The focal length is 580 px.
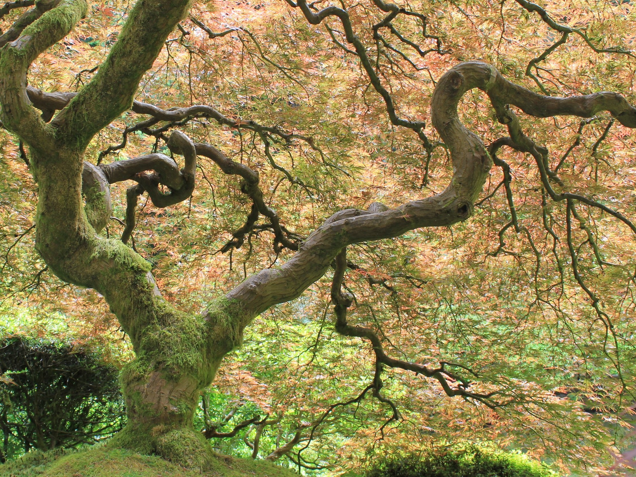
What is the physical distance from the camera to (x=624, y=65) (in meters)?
3.97

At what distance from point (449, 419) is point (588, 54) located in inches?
109

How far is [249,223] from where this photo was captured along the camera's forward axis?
158 inches

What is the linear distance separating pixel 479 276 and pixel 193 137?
260cm

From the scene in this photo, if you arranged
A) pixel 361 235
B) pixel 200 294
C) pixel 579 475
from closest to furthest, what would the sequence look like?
pixel 361 235 < pixel 579 475 < pixel 200 294

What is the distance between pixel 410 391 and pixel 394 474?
2.04ft

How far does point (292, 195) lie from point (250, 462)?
7.19ft

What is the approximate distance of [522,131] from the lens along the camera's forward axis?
3.52 metres

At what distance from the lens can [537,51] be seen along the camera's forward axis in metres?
4.14

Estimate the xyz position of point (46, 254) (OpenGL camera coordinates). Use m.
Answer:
(-1.45, -0.09, -2.94)

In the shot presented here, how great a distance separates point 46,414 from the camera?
5301mm

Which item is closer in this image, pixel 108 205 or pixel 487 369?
pixel 108 205

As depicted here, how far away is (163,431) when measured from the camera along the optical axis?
104 inches

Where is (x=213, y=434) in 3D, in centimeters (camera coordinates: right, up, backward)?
(-69, -127, -378)

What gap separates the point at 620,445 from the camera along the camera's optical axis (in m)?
3.69

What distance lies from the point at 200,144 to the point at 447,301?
84.6 inches

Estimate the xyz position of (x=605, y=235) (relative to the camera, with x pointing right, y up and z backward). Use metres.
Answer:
(2.28, 0.04, -4.92)

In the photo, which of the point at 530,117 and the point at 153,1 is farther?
the point at 530,117

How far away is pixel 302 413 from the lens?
4.68 m

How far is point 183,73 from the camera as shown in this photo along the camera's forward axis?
533cm

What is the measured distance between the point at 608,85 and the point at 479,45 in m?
0.85

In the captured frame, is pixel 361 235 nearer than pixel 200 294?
Yes

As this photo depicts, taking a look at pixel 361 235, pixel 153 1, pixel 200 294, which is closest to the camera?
pixel 153 1
